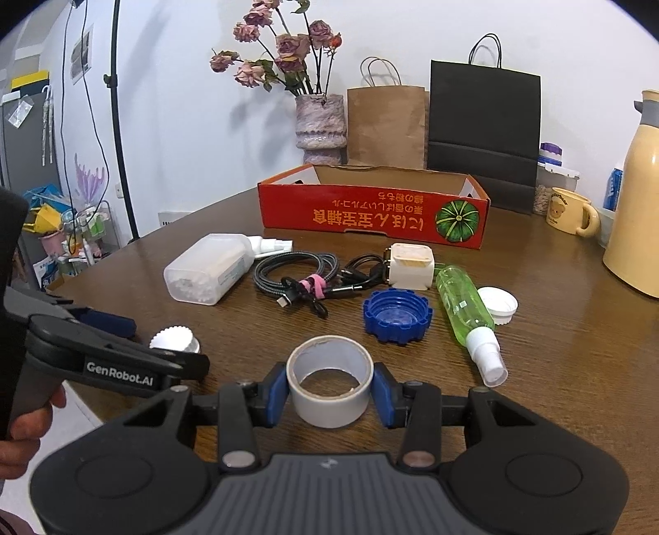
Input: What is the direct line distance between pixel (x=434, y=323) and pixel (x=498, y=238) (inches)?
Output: Looks like 10.8 in.
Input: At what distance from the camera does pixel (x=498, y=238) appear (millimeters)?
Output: About 425 mm from the camera.
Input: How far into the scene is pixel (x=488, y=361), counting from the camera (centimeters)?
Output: I'd estimate 17.7 cm.
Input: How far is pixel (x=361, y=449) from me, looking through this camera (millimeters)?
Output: Somewhere near 155 mm.
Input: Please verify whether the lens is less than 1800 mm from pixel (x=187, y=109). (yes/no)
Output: yes
